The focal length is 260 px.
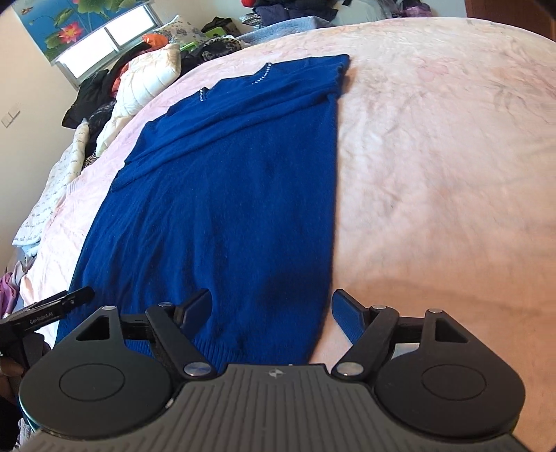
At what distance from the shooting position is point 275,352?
0.150 meters

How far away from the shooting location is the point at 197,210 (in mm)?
257

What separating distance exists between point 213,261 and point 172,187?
15.6 cm

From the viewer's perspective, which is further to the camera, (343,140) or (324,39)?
(324,39)

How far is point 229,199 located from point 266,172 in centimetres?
4.5

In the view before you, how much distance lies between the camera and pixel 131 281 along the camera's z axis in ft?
0.785

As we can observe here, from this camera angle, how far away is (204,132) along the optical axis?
35.6 centimetres

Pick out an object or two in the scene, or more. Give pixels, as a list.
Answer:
- window [104, 42]

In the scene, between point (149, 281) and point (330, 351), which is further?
point (149, 281)

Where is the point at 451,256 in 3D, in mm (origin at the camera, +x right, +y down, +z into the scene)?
(112, 15, 137)

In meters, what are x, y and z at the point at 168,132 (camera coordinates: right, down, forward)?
(-0.199, -0.187, 0.426)

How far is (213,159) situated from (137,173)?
0.174 m

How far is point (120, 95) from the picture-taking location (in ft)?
2.451

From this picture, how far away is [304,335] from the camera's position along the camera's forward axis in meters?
0.150

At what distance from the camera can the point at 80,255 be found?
0.339m

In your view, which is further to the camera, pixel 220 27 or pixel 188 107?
pixel 220 27

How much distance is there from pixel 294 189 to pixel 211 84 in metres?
0.471

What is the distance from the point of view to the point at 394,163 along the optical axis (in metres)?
0.197
